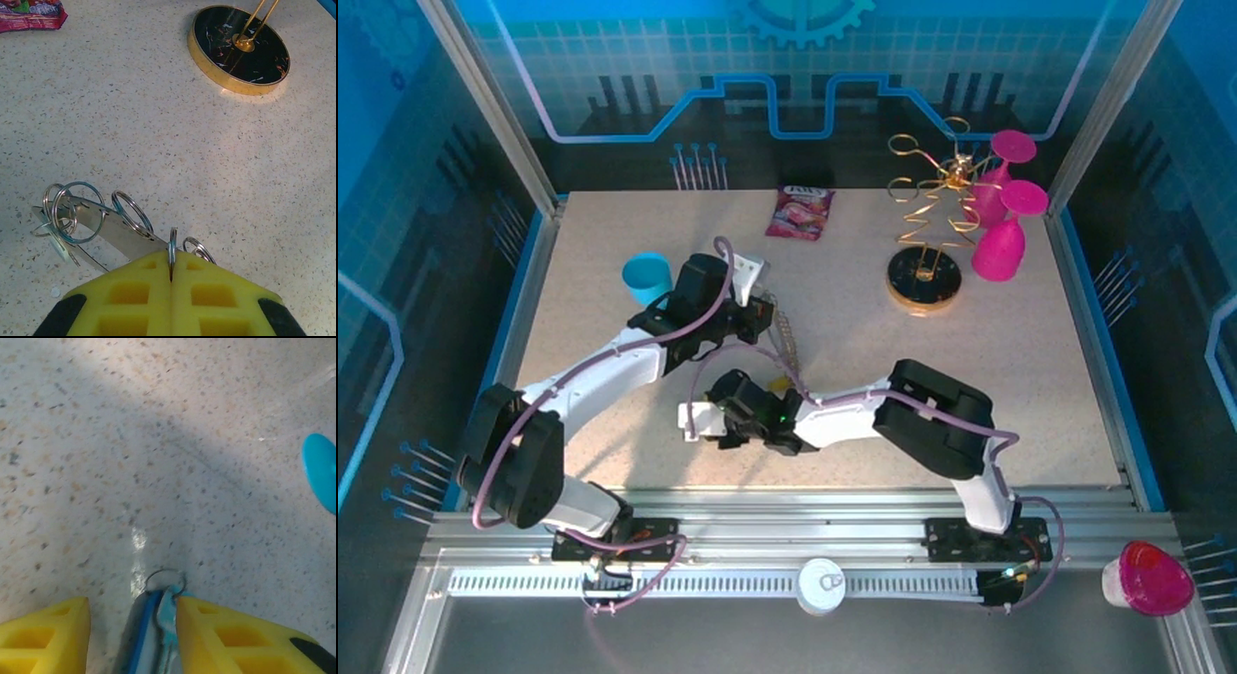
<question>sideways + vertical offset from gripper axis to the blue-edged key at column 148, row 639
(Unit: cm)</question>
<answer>0.6 centimetres right; 2.7 centimetres down.</answer>
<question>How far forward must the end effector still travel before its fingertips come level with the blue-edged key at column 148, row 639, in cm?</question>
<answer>About 1.0 centimetres.</answer>
